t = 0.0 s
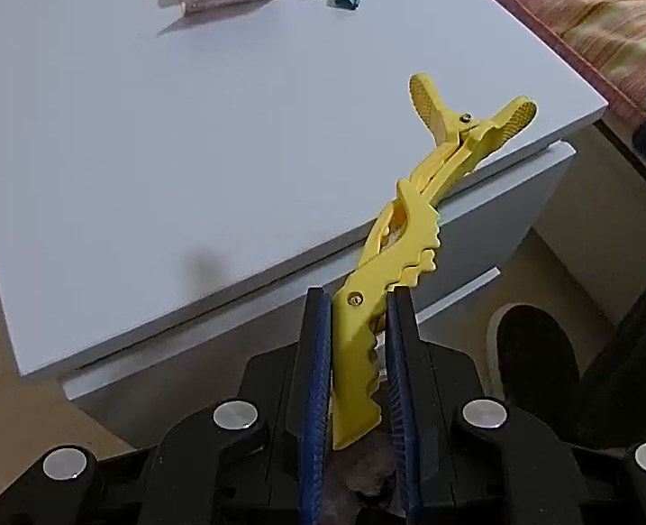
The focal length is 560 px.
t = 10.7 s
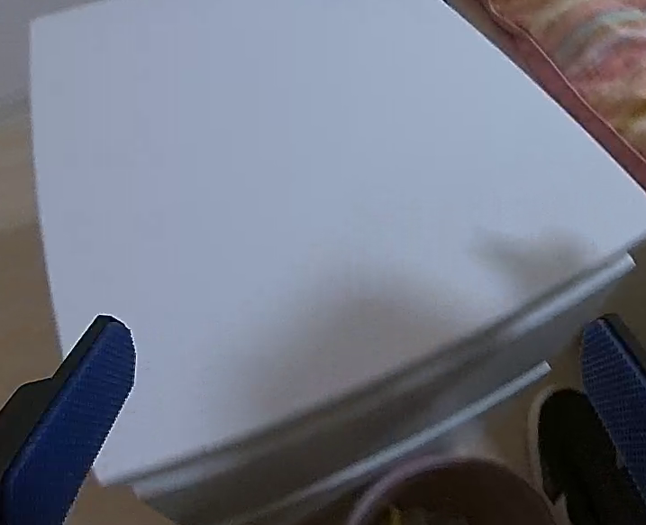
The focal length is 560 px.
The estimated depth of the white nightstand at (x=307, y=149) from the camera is 32.6 cm.
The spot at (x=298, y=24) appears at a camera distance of 40.3 cm.
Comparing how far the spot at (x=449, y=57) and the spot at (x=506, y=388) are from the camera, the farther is the spot at (x=506, y=388).
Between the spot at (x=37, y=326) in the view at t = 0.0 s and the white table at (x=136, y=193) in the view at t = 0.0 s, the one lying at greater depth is the white table at (x=136, y=193) in the view at t = 0.0 s.
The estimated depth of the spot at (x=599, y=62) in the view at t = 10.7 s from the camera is 52.9 cm.
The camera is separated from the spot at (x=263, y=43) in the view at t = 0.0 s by 30.5 cm.
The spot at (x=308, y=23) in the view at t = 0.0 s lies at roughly 31.6 cm from the camera.
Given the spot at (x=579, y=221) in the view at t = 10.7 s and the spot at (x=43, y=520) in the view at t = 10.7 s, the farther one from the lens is the spot at (x=579, y=221) in the view at t = 10.7 s.
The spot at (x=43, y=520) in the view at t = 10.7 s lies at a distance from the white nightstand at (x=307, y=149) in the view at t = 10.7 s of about 27.6 cm.
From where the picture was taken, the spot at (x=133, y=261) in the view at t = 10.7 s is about 27.8 cm away.
